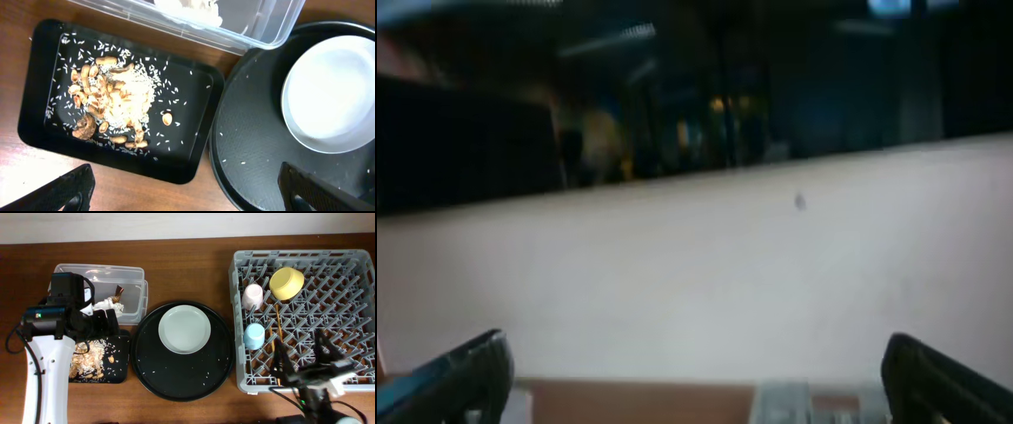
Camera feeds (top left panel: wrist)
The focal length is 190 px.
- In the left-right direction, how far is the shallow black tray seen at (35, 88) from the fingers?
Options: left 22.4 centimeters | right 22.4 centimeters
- left 22.4 centimeters
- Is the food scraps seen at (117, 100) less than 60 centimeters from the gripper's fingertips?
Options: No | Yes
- Yes
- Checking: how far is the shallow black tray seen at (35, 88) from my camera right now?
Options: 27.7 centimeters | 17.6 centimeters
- 27.7 centimeters
